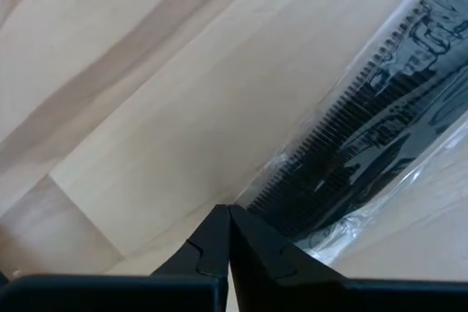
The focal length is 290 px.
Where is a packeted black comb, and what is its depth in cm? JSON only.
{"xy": [419, 82], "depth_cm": 8.0}
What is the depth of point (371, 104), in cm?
8.4
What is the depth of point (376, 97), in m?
0.083
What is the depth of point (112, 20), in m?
0.088
